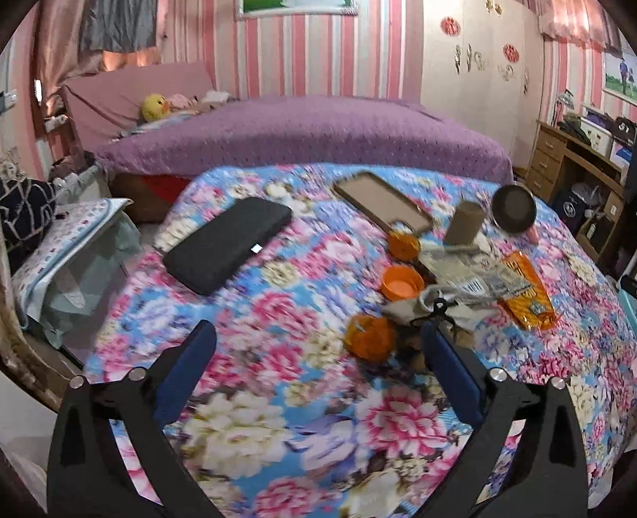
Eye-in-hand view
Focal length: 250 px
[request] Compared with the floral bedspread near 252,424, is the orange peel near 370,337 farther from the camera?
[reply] yes
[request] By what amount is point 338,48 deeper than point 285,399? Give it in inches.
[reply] Looks like 72.9 inches.
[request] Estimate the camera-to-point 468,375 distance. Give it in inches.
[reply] 2.7 inches, roughly.
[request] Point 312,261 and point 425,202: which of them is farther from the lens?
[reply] Farther: point 425,202
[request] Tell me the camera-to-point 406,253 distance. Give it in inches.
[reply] Estimated at 9.8 inches.
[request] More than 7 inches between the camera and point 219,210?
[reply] yes
